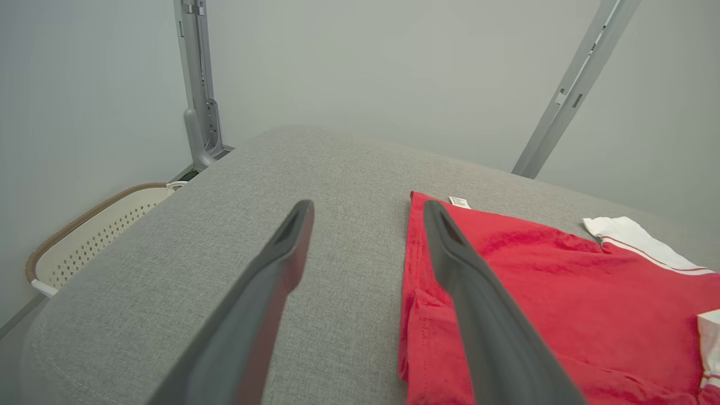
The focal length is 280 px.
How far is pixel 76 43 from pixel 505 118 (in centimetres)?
92.4

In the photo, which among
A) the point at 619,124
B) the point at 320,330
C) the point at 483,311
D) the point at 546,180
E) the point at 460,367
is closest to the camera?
the point at 483,311

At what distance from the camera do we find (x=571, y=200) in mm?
457

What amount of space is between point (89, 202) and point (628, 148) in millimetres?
1270

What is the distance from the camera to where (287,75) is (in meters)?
0.798

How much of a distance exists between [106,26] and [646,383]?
87.1cm

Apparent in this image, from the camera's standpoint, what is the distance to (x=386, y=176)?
0.408 metres

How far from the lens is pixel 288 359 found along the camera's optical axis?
0.202 meters

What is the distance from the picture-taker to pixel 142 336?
0.651 ft

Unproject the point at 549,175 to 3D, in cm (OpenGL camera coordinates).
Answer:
(55.7, 5.3, -80.1)

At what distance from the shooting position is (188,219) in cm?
29.2

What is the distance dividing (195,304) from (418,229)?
22.1 cm

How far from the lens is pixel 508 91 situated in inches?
27.79

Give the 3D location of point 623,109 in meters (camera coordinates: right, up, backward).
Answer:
(0.663, 0.210, -0.666)

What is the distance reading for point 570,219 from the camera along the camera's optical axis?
395 mm

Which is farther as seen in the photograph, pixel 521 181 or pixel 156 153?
pixel 156 153

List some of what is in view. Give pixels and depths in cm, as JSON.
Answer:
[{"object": "shirt", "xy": [550, 292], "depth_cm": 27.2}]

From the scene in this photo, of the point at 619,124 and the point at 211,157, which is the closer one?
the point at 619,124
